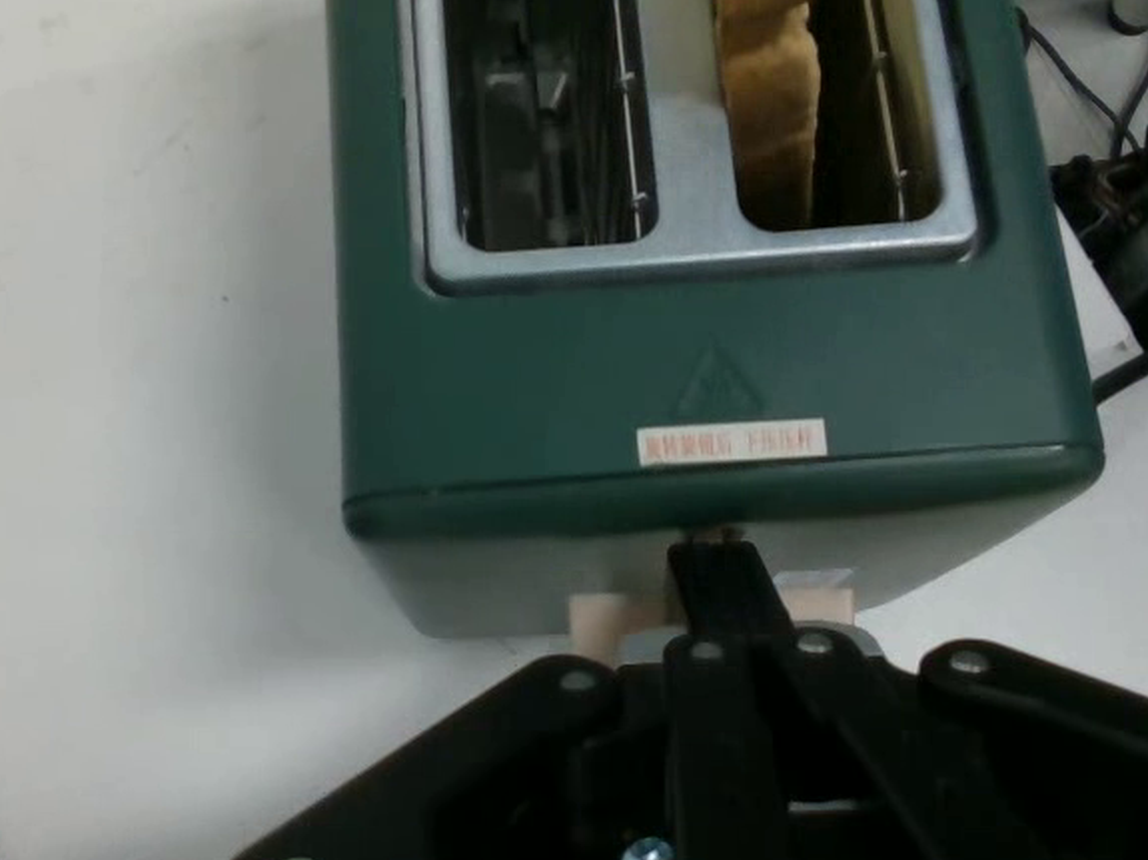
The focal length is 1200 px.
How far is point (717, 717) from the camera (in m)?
0.13
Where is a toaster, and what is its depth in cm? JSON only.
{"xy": [677, 358], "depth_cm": 19.7}
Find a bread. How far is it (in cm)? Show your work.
Position in the image: (765, 94)
Endpoints: (727, 114), (817, 111)
Span in pixels = sqrt((817 - 727)^2 + (114 - 111)^2) = 90 px
True span: about 1.5 cm
Depth = focal length * true span / span in pixels = 1200 * 1.5 / 90 = 20.0 cm
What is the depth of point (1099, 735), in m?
0.13
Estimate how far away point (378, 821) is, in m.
0.12
